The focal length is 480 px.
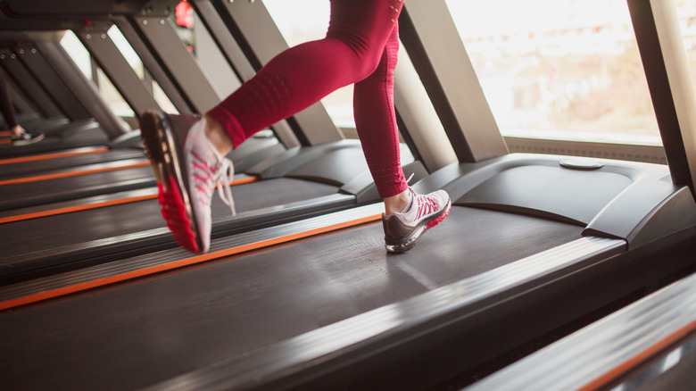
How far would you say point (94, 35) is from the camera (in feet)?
16.1

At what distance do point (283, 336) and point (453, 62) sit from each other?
1.58 meters

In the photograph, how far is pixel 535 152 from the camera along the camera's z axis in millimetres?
3143

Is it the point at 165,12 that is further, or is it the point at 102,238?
the point at 165,12

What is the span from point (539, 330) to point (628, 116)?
1924 millimetres

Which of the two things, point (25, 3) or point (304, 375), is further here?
point (25, 3)

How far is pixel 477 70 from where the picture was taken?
2.28 m

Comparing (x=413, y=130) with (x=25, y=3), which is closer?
(x=413, y=130)

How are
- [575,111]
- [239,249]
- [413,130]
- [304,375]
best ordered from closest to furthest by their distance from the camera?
1. [304,375]
2. [239,249]
3. [413,130]
4. [575,111]

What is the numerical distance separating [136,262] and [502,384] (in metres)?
1.31

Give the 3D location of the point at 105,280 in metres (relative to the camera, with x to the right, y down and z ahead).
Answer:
(-0.77, 0.27, 1.53)

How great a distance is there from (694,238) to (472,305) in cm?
94

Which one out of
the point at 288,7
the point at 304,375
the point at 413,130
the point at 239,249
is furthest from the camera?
the point at 288,7

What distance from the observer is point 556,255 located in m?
1.36

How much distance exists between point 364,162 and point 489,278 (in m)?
1.65

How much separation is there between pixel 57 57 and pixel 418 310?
6487mm

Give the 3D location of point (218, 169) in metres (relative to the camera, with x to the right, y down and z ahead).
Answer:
(-0.25, -0.05, 0.93)

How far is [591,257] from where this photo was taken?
1.33 metres

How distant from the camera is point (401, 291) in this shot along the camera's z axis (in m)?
1.24

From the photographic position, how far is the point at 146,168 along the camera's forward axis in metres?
3.94

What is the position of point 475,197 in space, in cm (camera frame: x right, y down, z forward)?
(54, 1, 205)

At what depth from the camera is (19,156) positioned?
5.36 metres

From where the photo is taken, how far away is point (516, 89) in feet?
11.0
